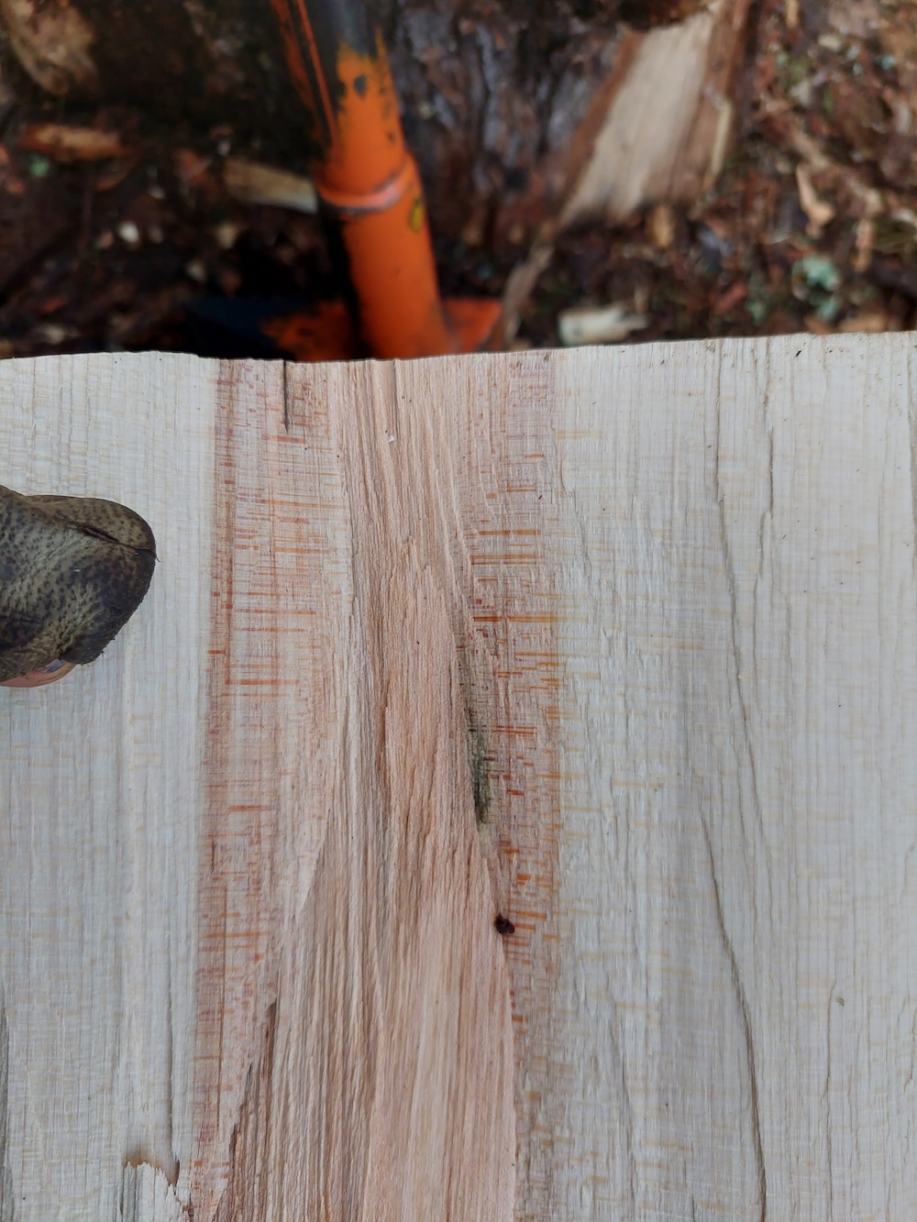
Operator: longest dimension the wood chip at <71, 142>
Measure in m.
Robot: 0.050 metres
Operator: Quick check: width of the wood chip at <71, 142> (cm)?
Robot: 1.6 centimetres
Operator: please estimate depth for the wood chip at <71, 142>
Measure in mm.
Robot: 521 millimetres
